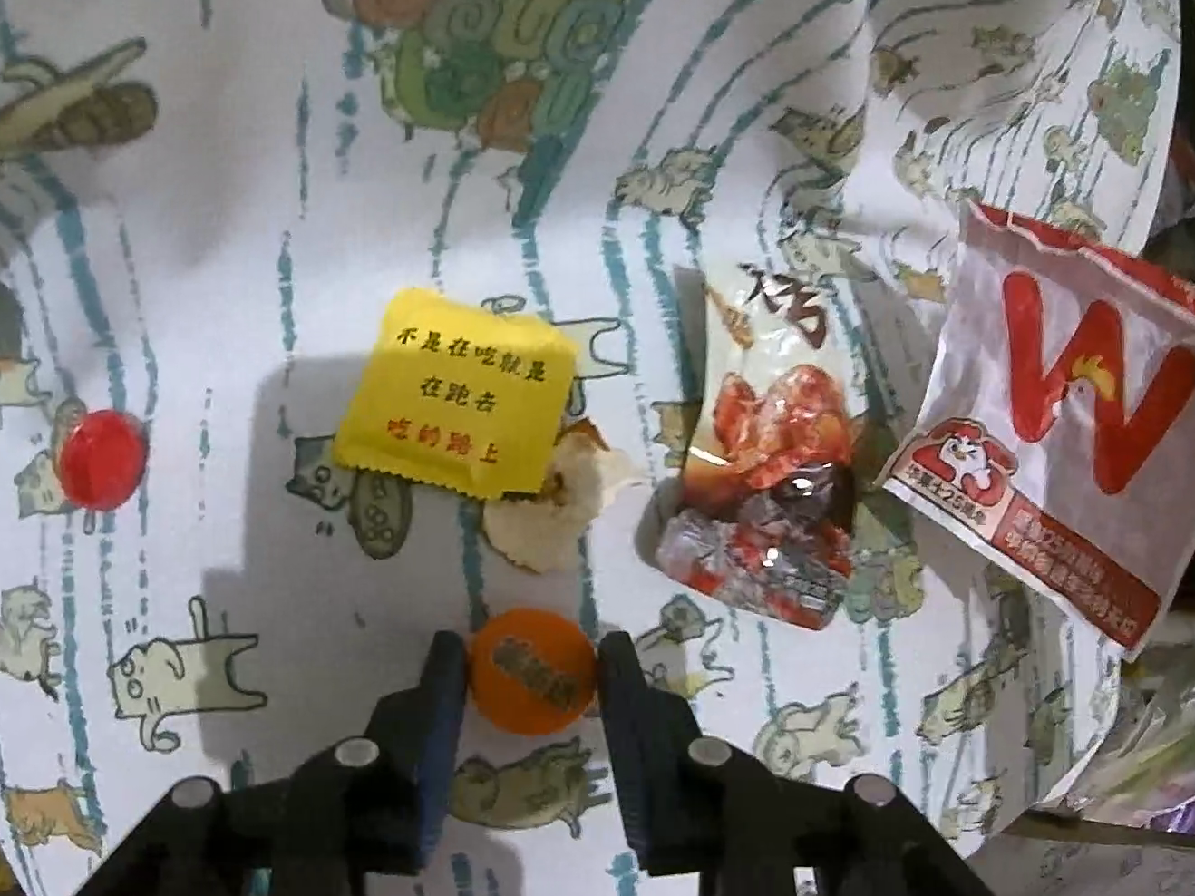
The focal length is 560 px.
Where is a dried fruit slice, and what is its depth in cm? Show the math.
Position in the image: (545, 518)
Endpoints: (506, 559), (615, 450)
Size in the image = √((615 − 506)² + (559 − 450)²) = 154 px
Real size ≈ 4.3 cm
Depth = focal length × real size / size in the image = 560 × 4.3 / 154 = 15.6 cm
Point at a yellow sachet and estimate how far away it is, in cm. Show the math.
Position in the image: (460, 404)
Endpoints: (363, 372), (559, 423)
Size in the image = √((559 − 363)² + (423 − 372)²) = 203 px
Real size ≈ 5.7 cm
Depth = focal length × real size / size in the image = 560 × 5.7 / 203 = 15.7 cm
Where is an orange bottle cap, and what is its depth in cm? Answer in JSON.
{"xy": [530, 670], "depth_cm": 12.5}
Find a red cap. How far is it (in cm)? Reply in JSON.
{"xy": [103, 459], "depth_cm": 12.9}
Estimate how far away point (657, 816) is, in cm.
6.8
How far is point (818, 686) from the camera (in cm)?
15.3
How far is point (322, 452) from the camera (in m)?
0.146
